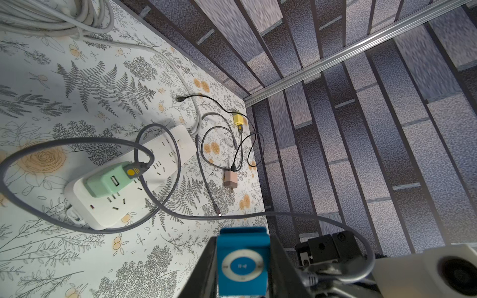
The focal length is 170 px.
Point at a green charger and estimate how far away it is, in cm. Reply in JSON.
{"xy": [108, 181], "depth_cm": 19.7}
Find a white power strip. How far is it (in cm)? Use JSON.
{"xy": [101, 211], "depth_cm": 22.1}
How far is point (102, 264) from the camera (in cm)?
22.9
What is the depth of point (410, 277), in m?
0.13
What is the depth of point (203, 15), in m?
0.46
